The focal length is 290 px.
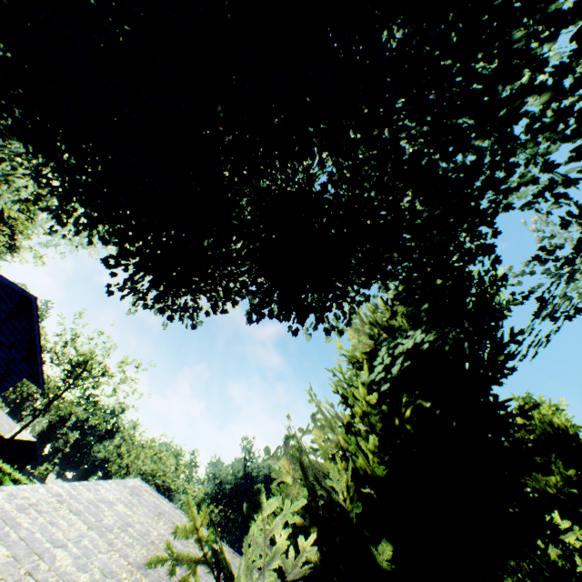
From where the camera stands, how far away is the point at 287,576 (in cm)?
518

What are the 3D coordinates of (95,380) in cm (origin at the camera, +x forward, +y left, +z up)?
(4519, 3043, -1391)

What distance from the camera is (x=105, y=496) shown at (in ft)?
23.2

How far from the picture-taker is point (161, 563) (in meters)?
5.32

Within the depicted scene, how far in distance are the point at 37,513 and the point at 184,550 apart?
11.2 feet

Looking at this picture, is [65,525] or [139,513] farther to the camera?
[139,513]

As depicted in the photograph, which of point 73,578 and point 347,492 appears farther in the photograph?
point 347,492

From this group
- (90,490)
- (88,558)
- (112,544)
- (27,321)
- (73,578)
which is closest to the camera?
(73,578)

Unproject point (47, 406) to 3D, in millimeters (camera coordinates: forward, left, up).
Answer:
(43875, 36677, -17481)

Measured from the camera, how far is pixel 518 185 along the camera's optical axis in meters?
7.94

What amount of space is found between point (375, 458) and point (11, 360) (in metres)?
20.5

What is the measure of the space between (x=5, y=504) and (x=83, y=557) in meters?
1.60

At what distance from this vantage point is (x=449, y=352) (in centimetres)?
924

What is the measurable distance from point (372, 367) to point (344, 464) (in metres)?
3.91

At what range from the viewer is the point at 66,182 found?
11156 mm

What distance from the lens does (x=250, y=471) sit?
63.9 m

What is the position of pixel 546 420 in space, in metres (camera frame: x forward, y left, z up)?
(18.91, -16.57, -8.42)

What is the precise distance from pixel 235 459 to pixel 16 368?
61.6m

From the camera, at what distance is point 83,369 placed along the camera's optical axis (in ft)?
149

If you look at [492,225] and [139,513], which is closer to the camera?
[139,513]

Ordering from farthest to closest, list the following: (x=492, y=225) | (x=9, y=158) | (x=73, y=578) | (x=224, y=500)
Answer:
(x=224, y=500)
(x=9, y=158)
(x=492, y=225)
(x=73, y=578)

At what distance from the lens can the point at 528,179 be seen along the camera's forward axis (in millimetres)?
7754

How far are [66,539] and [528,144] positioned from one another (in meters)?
13.3
